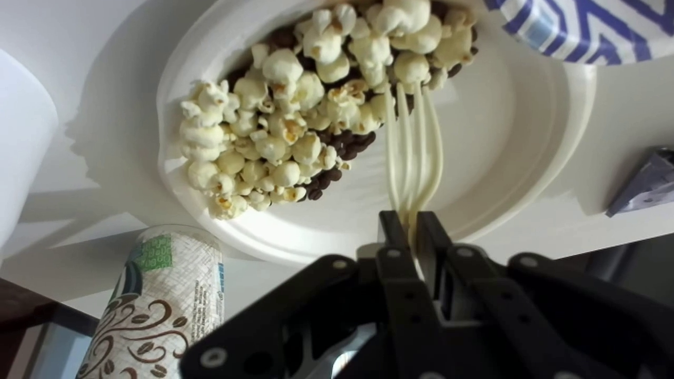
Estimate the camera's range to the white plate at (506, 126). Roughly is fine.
The white plate at (506, 126) sits about 0.21 meters away.
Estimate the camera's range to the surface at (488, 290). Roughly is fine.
The surface at (488, 290) sits about 0.10 meters away.
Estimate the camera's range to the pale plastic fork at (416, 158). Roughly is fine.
The pale plastic fork at (416, 158) sits about 0.17 meters away.
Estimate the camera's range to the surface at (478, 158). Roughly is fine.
The surface at (478, 158) sits about 0.24 meters away.
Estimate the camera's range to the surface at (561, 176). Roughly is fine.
The surface at (561, 176) sits about 0.26 meters away.
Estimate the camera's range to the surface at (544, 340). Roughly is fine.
The surface at (544, 340) sits about 0.08 meters away.
